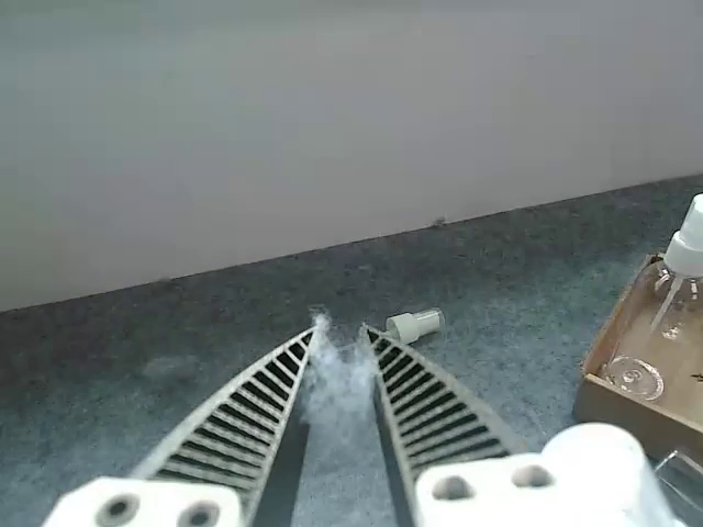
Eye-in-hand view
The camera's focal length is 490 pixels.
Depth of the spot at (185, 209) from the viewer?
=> About 418 millimeters
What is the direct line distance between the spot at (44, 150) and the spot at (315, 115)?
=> About 202 millimeters
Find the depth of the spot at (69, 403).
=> About 349 millimeters
